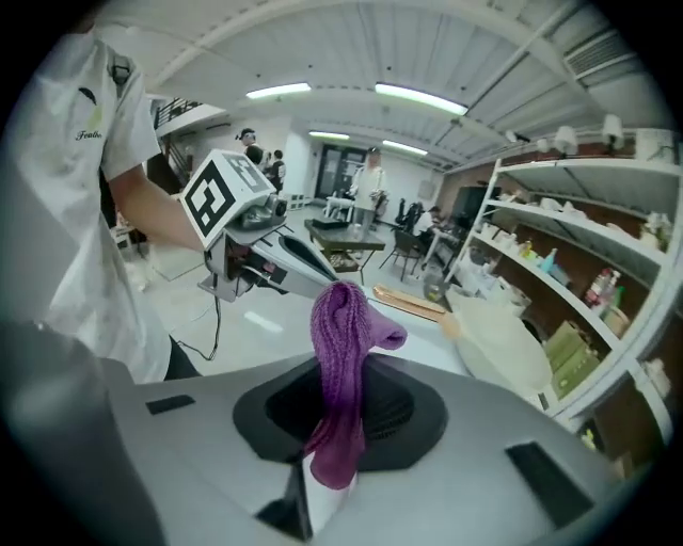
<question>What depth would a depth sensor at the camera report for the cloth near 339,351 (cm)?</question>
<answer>8</answer>
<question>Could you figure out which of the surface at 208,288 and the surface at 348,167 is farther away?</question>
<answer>surface at 348,167</answer>
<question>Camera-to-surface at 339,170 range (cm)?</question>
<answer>515</answer>
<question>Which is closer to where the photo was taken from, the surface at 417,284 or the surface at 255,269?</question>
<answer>surface at 255,269</answer>
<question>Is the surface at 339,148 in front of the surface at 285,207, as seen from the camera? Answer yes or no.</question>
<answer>no</answer>
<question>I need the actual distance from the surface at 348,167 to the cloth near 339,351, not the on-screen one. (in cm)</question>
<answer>622</answer>
